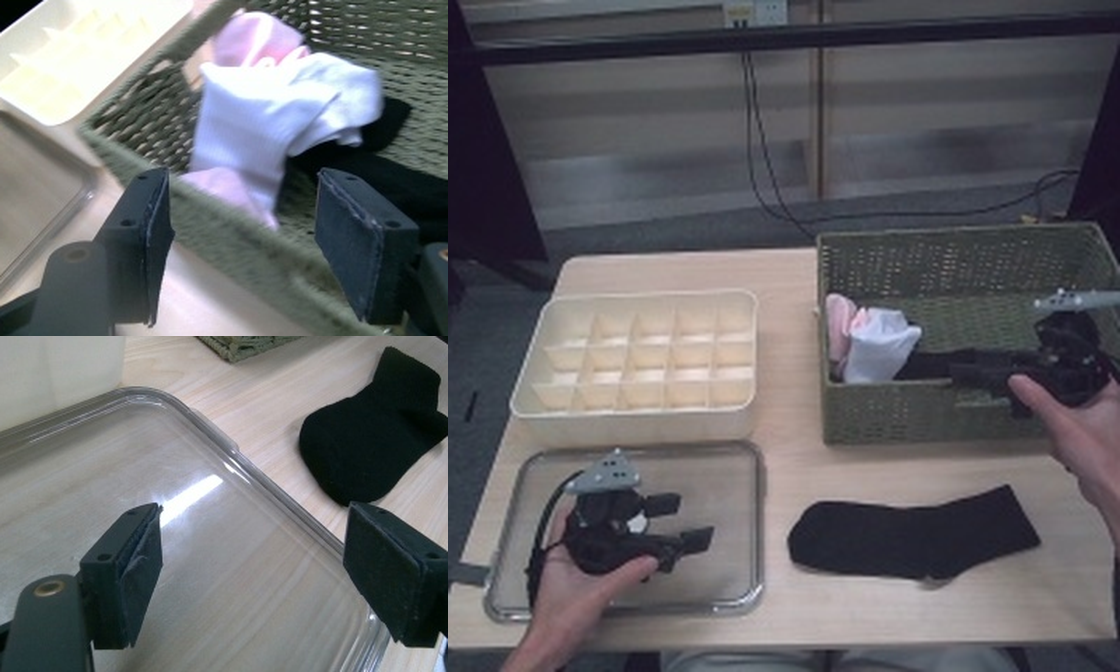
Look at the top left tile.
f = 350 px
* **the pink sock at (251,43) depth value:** 26.9 cm.
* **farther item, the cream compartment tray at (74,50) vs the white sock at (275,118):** The cream compartment tray.
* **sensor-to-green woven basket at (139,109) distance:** 23.8 cm.
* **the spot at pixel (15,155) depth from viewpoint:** 42.2 cm.
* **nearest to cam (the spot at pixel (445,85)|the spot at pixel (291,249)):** The spot at pixel (291,249).
